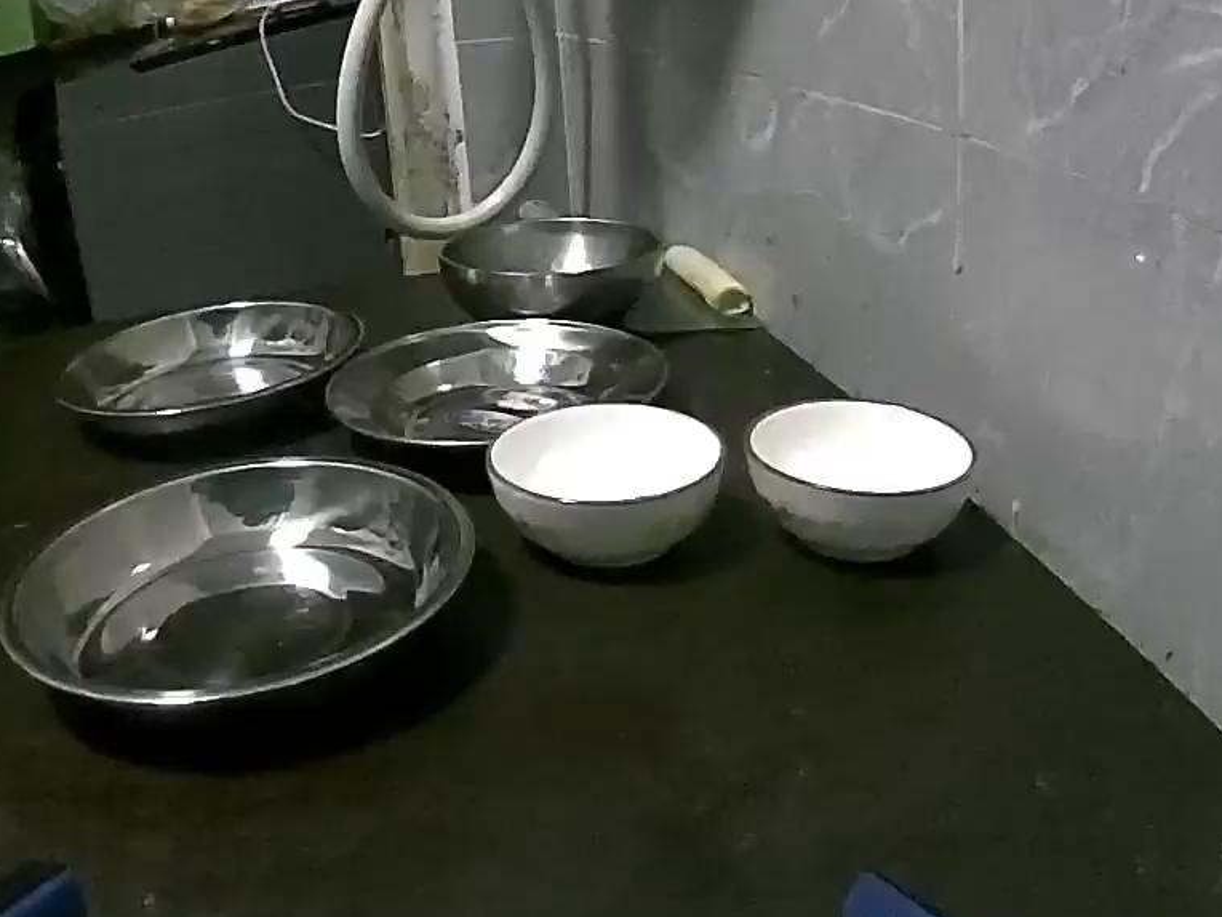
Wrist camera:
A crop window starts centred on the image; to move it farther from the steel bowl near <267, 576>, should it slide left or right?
Right.

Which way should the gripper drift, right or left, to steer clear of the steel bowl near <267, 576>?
Right.

